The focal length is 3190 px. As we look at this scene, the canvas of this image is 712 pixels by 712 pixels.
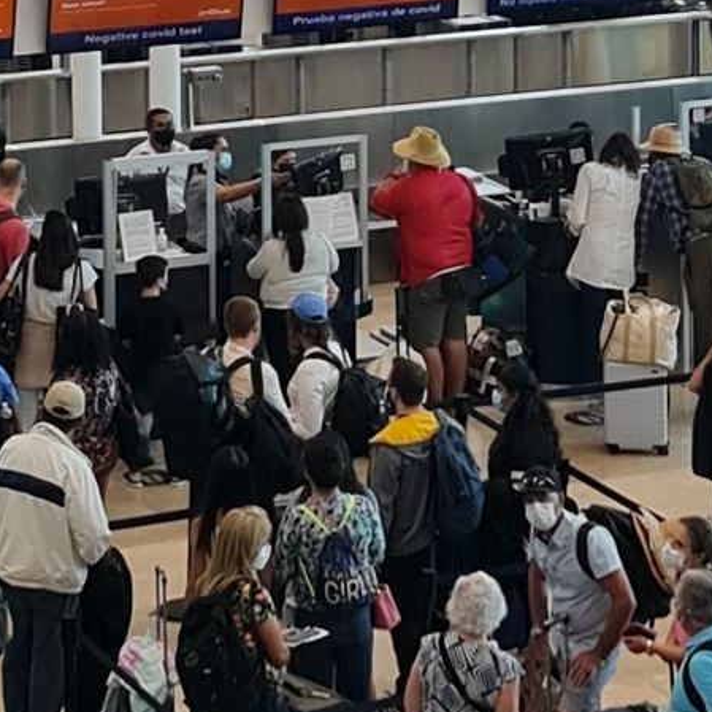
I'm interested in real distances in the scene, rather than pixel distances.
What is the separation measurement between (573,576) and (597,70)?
8362 mm

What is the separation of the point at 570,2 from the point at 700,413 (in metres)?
3.08

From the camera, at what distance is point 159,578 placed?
1019cm

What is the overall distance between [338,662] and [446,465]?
2.82 ft

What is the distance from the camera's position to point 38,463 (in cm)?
983

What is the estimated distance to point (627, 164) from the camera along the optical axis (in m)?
13.9

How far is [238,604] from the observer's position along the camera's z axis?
8844mm

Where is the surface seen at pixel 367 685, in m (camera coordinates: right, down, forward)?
(0.03, 1.03, 9.99)

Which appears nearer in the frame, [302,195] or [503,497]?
[503,497]

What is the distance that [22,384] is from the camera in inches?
513

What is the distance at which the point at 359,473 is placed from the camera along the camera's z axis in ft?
43.8

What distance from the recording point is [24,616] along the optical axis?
32.9 ft

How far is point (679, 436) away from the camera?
1407cm

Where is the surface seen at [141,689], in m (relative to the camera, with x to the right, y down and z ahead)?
(-0.64, 0.99, 9.46)

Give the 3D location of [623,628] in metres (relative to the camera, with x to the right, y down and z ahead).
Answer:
(0.79, 0.80, 9.40)

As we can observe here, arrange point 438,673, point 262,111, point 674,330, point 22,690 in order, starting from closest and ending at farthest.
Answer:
point 438,673 → point 22,690 → point 674,330 → point 262,111

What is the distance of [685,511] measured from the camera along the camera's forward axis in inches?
510

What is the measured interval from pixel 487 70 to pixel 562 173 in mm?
2424

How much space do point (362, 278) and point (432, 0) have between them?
5.68 feet

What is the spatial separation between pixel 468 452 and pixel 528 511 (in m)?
1.05

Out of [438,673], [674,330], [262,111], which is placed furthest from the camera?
[262,111]

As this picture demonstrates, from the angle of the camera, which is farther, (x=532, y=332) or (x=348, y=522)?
(x=532, y=332)
